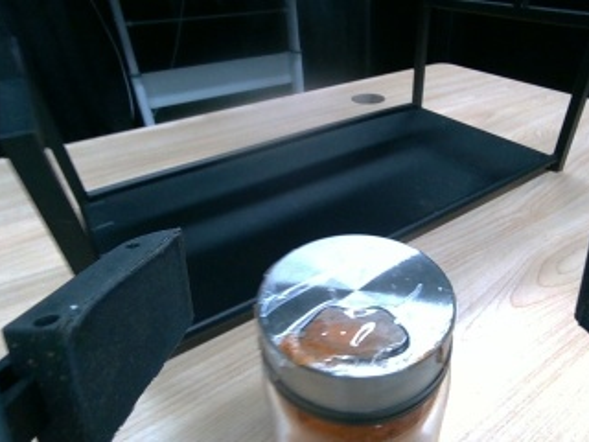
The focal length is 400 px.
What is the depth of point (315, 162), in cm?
33.8
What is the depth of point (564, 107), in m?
0.46
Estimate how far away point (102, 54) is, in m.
1.88
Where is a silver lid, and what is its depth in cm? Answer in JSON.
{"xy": [358, 302], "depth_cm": 9.8}
